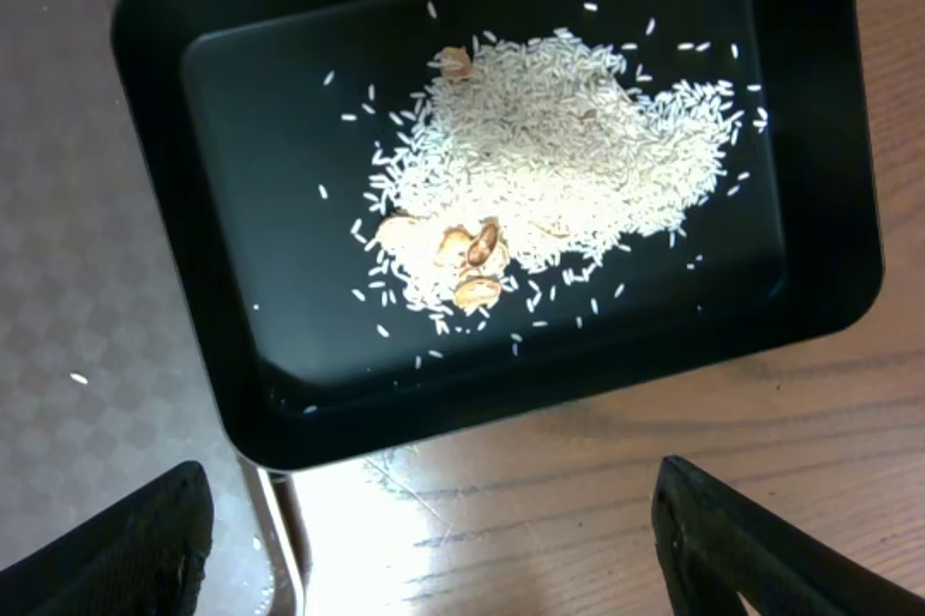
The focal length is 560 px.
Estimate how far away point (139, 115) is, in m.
0.195
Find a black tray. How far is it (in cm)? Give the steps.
Position in the image: (273, 204)
Opposite edges: (170, 239), (870, 165)
Span in pixels = √((870 − 170)² + (239 − 165)²) = 704 px
Actual span ≈ 28.1 cm
Depth = focal length × actual span ÷ span in pixels = 560 × 28.1 ÷ 704 = 22.4 cm
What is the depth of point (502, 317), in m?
0.253
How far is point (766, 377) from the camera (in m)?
0.273
